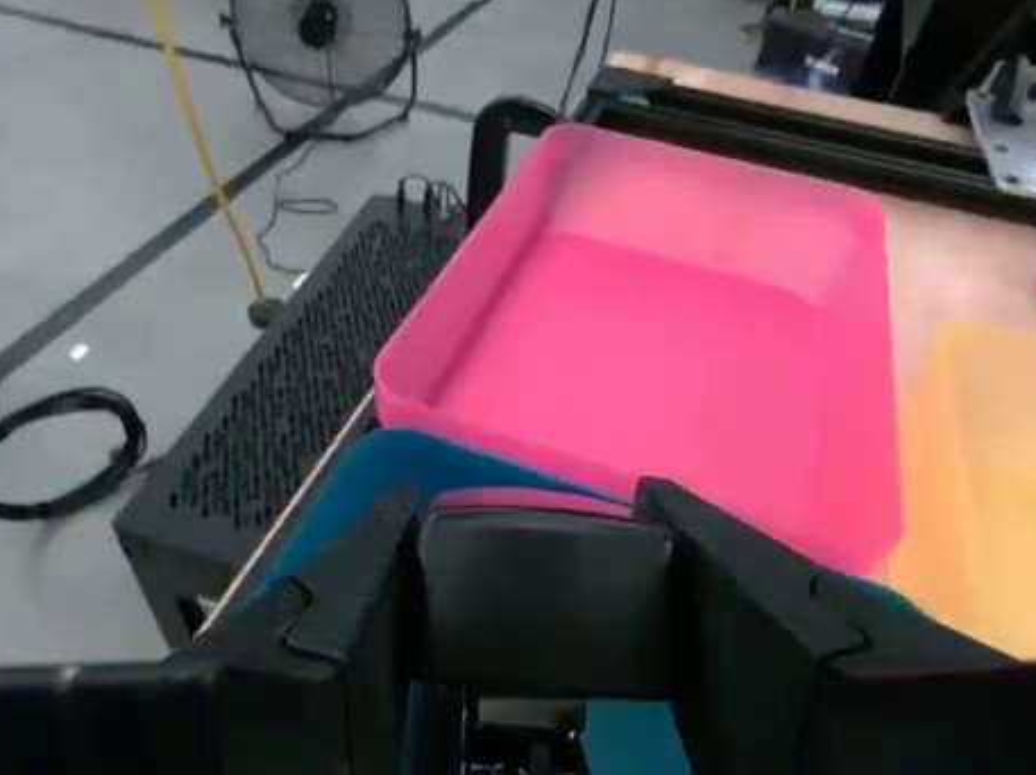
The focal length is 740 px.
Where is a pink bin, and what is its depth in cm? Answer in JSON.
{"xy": [674, 347], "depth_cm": 39.1}
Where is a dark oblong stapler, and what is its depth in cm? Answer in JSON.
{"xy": [540, 594], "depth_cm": 7.9}
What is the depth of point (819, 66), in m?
2.68
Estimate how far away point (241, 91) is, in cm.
262.1
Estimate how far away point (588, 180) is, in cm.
45.4
